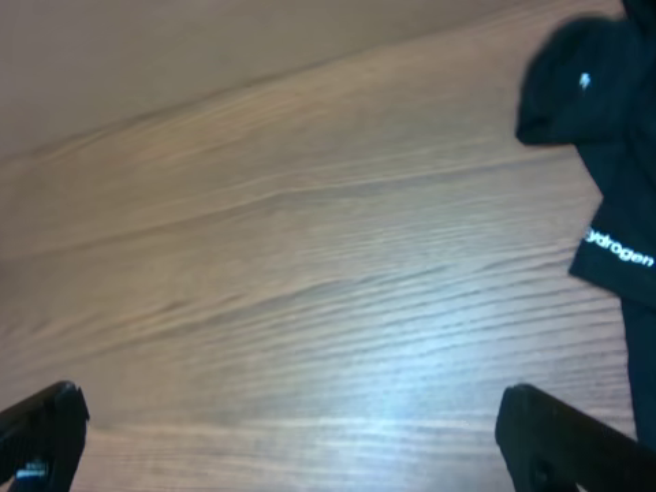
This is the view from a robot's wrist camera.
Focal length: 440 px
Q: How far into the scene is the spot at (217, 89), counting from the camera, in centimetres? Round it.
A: 52 cm
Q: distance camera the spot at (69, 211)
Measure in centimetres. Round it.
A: 54 cm
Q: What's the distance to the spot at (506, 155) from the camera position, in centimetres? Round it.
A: 41 cm
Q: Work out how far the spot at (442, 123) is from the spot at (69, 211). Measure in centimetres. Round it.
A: 46 cm
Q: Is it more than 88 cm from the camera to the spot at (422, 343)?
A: Nope
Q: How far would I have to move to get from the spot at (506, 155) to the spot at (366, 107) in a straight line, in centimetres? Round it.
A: 15 cm
